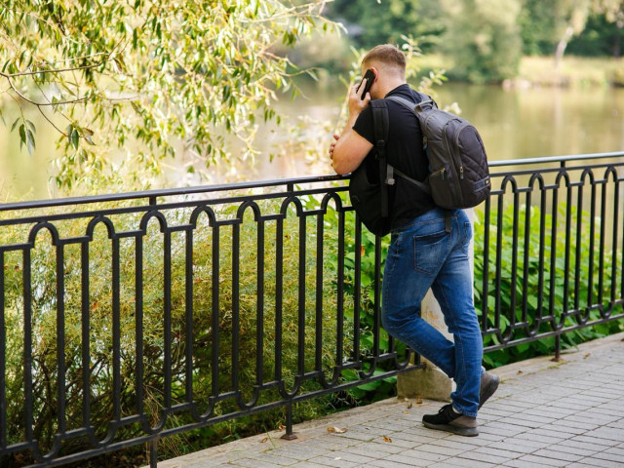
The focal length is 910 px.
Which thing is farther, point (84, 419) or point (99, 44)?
point (99, 44)

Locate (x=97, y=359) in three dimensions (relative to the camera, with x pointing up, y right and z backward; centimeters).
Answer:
(-61, -105, -444)

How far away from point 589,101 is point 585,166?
4310cm

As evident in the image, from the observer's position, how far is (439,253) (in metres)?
4.29

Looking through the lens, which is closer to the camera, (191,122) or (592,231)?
(592,231)

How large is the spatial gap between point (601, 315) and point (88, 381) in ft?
12.9

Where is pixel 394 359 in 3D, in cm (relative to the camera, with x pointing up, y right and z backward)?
(-69, 45, -501)

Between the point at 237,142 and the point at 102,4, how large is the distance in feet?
37.2

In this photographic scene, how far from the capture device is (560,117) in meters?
38.7

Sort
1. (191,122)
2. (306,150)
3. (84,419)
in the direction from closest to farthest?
(84,419), (191,122), (306,150)

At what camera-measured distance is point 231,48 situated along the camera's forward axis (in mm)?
6660

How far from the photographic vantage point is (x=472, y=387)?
14.6 feet

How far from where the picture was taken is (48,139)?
20422 mm

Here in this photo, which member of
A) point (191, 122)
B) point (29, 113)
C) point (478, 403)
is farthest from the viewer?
point (29, 113)

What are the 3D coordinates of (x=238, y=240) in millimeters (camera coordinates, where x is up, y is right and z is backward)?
(-29, -340, -4195)

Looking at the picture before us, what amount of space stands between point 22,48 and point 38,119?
48.3 ft

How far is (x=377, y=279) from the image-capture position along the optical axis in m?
4.91

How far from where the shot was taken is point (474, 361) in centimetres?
444

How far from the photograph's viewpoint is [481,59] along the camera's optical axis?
58.3 metres

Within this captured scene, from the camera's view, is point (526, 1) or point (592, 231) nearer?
point (592, 231)

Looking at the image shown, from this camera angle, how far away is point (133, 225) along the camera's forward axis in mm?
4812

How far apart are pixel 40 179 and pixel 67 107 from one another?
7.96 meters

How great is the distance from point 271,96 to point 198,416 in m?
4.52
